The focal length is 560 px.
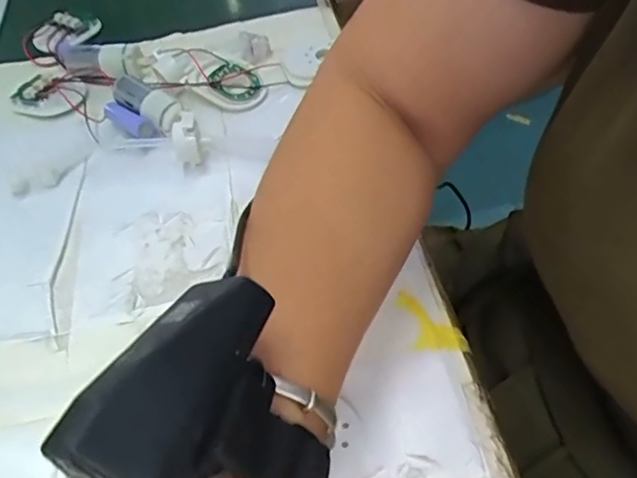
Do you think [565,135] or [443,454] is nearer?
[565,135]

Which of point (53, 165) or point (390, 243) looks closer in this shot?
point (390, 243)

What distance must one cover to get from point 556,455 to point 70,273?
12.23 inches

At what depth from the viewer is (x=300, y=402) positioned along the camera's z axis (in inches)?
7.46

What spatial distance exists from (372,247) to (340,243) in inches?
0.66

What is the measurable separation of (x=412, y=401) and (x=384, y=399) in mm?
14

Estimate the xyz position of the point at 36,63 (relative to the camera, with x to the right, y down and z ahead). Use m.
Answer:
(-0.241, -0.150, 0.478)

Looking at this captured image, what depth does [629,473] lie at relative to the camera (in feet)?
0.962

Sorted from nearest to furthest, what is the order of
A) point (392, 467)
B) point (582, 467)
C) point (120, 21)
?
point (392, 467) → point (582, 467) → point (120, 21)

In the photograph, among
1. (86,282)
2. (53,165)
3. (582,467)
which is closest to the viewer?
(582,467)

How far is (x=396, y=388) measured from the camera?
287 mm

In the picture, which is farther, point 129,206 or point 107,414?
point 129,206

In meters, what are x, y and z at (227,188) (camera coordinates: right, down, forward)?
(-0.063, -0.035, 0.387)

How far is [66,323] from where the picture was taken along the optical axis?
326 mm

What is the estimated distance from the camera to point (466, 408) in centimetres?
27.9

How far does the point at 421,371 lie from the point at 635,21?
0.605 feet

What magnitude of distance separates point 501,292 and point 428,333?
0.102m

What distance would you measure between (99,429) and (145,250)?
0.228 metres

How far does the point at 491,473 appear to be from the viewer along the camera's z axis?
25.9cm

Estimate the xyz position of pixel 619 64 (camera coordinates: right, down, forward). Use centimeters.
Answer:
(10.6, -6.2, 19.7)

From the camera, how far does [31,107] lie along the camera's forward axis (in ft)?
1.433

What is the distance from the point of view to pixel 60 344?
31.8 centimetres

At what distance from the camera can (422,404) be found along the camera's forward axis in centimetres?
28.2
